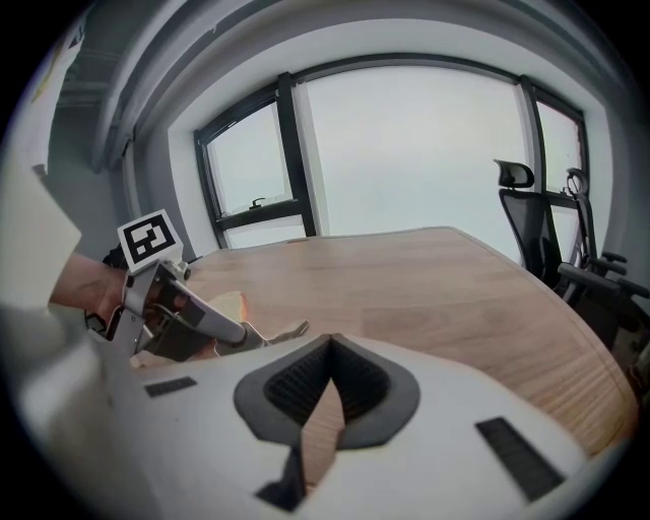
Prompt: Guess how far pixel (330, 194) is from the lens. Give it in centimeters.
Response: 96

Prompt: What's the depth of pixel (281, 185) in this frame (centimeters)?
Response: 100

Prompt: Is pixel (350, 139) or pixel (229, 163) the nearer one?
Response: pixel (350, 139)

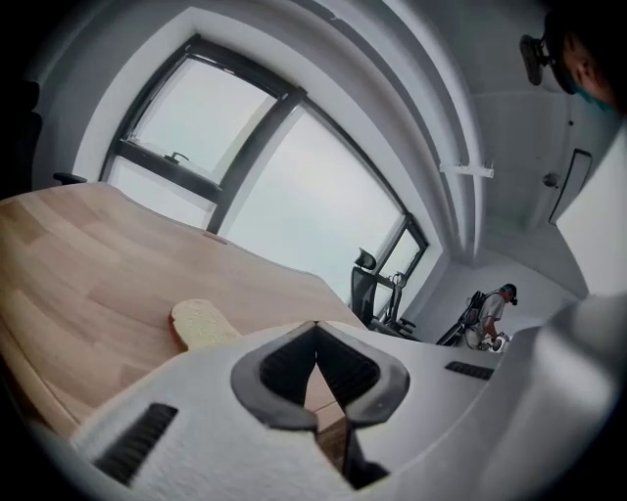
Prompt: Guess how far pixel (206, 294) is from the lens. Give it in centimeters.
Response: 31

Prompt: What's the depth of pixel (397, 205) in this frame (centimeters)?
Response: 151

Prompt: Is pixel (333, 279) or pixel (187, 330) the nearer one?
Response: pixel (187, 330)

